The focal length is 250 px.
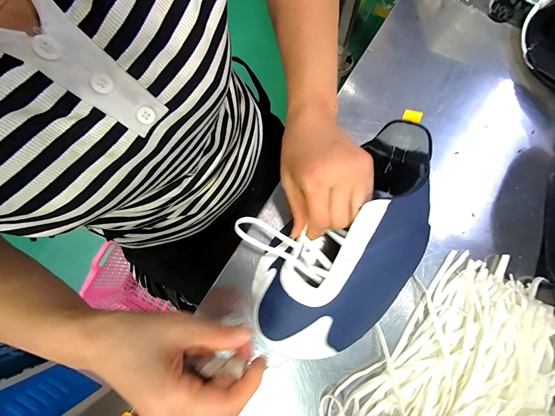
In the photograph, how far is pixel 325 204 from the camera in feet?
0.716

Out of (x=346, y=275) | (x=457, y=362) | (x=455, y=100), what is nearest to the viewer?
(x=346, y=275)

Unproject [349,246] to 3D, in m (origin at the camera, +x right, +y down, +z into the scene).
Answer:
(0.065, 0.035, 0.229)

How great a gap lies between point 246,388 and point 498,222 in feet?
1.130

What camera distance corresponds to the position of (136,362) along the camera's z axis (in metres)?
0.170

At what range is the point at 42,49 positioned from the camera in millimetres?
128

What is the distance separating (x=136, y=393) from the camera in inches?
6.43

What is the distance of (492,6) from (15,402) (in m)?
1.157

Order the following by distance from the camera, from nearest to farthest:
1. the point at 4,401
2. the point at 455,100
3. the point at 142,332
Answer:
1. the point at 142,332
2. the point at 455,100
3. the point at 4,401

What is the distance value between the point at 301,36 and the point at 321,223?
180 mm

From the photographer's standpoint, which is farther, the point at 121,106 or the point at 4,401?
the point at 4,401

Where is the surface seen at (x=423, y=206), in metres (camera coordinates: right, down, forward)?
(0.140, -0.002, 0.242)

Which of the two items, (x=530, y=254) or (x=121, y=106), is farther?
(x=530, y=254)

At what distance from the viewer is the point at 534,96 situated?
35.9 centimetres

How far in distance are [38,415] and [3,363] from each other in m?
0.478

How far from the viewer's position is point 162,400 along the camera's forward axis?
0.156 m

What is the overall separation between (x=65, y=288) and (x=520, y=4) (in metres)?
0.691

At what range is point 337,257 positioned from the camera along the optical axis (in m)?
0.232

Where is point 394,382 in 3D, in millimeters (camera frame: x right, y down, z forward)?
(121, 180, 261)

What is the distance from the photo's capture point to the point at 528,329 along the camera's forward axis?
0.876 feet

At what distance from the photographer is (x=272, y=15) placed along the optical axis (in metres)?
0.278

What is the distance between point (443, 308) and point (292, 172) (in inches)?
9.22
